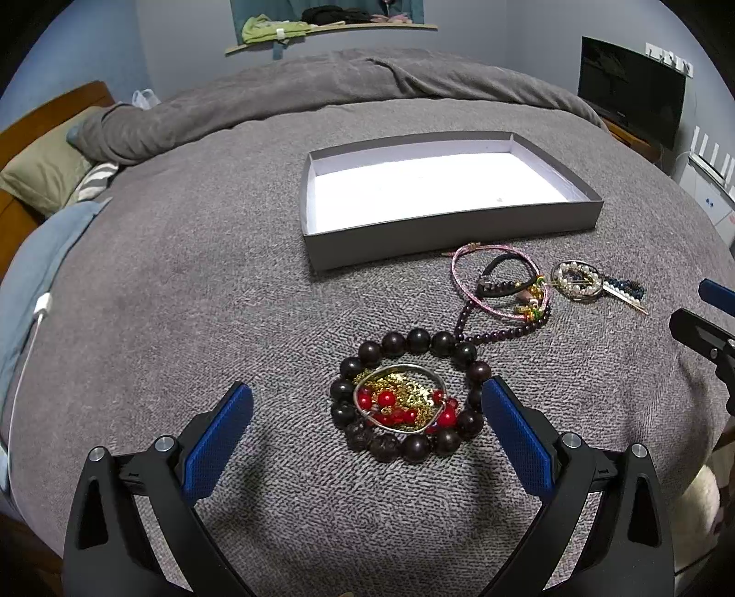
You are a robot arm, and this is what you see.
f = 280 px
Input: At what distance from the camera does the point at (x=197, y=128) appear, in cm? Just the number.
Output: 58.4
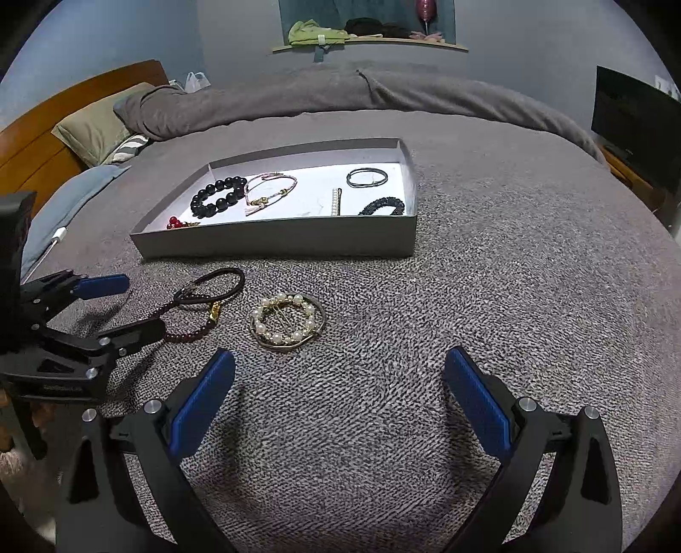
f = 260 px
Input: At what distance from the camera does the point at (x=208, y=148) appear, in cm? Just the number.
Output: 52.6
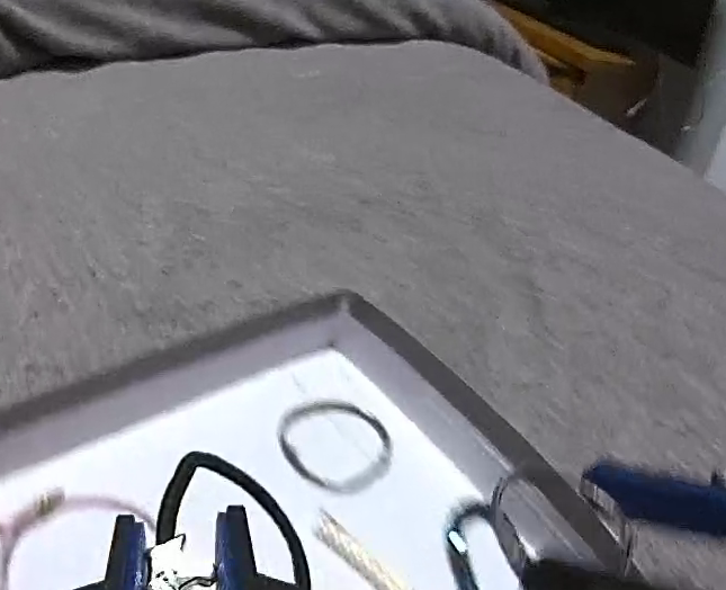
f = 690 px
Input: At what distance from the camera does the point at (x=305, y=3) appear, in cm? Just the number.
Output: 74.1
